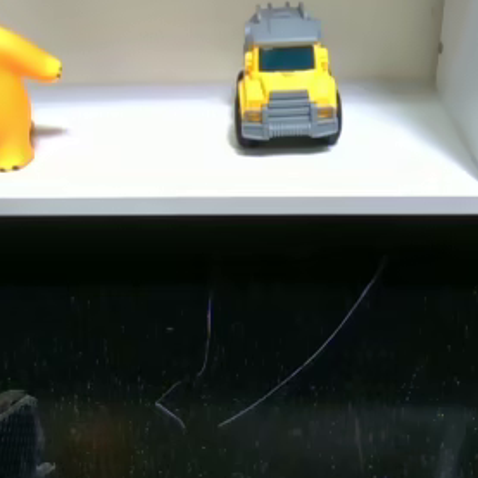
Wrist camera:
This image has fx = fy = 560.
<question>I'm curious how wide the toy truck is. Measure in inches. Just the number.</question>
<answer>2.1</answer>
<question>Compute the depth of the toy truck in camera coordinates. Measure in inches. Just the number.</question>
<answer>12.4</answer>
